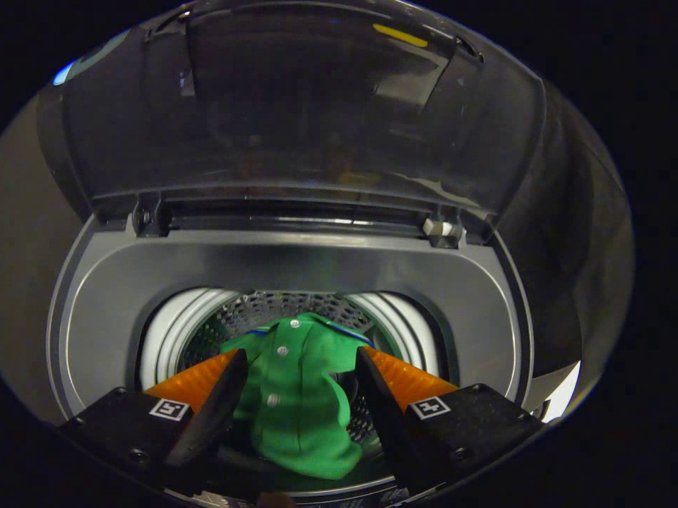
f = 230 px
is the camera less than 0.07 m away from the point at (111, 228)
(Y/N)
N.
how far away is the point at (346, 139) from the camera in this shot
0.149 m.
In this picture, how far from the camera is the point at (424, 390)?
0.088 m.
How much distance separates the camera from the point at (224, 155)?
0.136 m.
